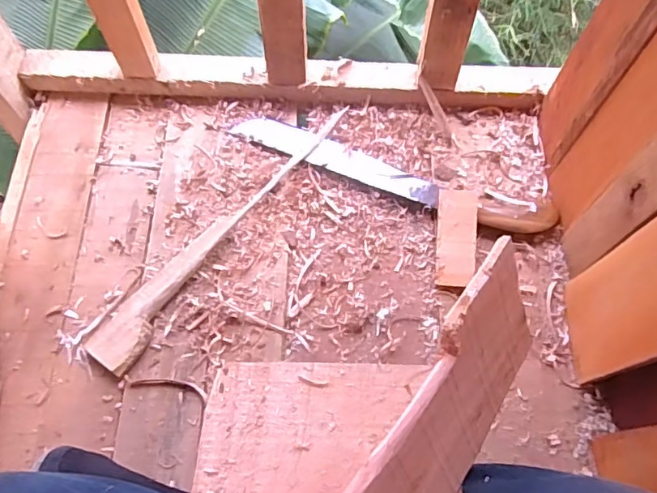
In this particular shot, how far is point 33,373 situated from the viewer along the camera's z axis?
0.604 meters

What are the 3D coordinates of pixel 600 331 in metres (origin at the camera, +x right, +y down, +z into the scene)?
(0.282, 0.088, 0.553)

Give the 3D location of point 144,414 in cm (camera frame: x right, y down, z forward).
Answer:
(-20.4, 18.6, 59.0)

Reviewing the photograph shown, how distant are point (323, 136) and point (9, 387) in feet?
1.580

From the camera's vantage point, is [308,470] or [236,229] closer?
[308,470]

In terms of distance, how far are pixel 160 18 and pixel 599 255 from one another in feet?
3.909

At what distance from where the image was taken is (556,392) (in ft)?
1.932

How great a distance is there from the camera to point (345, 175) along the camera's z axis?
0.697m

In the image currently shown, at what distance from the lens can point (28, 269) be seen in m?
0.646

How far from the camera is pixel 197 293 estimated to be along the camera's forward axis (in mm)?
638

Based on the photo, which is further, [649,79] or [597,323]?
[597,323]

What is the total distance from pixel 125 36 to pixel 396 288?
460 mm

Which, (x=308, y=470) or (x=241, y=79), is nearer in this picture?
(x=308, y=470)

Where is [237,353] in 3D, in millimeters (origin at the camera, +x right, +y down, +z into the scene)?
(-104, 122, 610)

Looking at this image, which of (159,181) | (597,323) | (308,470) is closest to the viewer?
(308,470)

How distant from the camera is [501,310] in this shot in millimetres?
412

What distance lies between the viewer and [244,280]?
64.6cm

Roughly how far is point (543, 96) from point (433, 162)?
17.4 centimetres

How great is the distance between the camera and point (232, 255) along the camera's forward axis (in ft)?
2.159

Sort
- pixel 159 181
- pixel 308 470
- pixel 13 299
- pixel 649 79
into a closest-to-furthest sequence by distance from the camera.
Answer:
pixel 308 470, pixel 649 79, pixel 13 299, pixel 159 181

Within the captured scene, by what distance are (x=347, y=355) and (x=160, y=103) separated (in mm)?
436

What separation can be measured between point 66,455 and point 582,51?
2.246ft

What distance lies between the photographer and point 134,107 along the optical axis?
739mm
